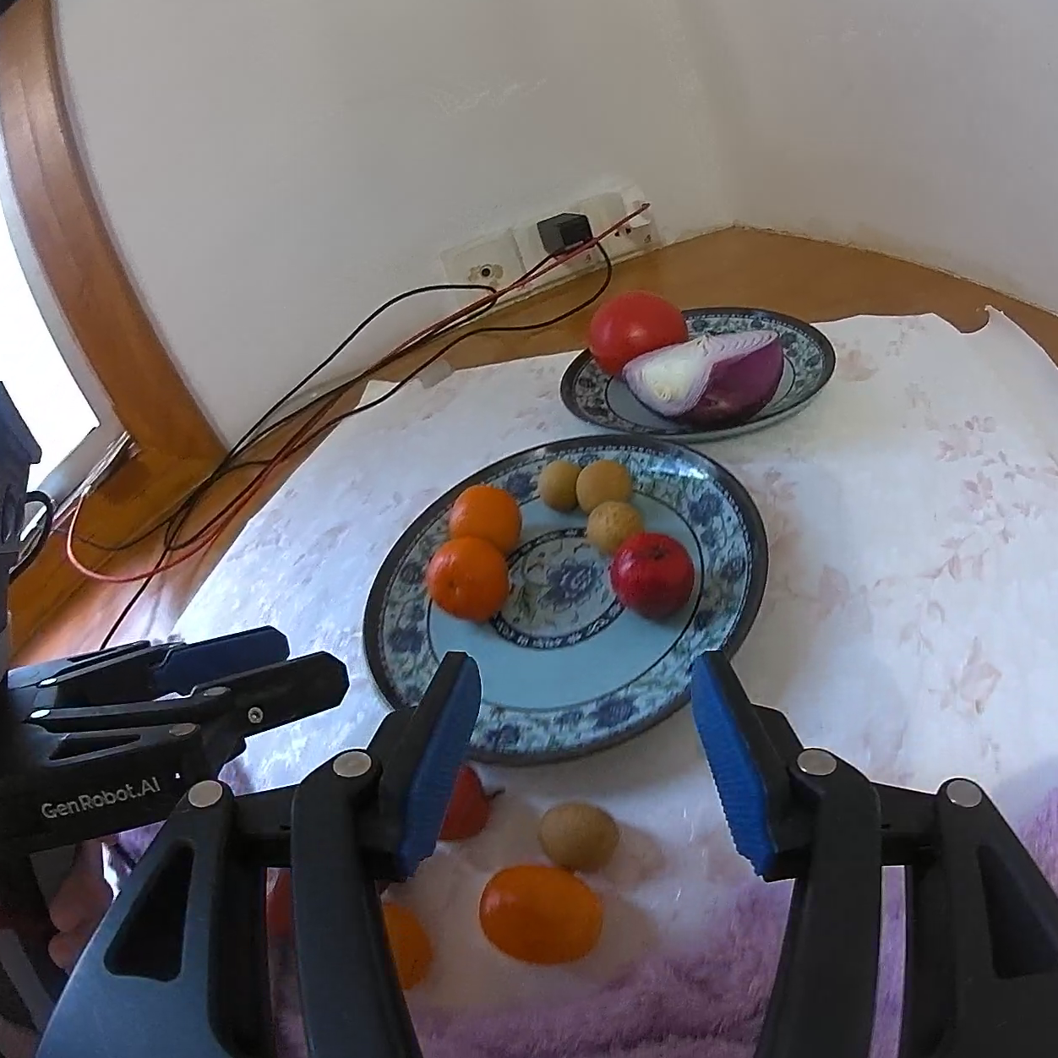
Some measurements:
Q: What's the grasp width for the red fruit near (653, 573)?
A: 1.3 inches.
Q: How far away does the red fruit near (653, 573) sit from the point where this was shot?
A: 7.2 inches.
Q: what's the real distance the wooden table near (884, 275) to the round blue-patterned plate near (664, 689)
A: 19.2 inches.
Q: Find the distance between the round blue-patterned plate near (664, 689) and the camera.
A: 6.6 inches.
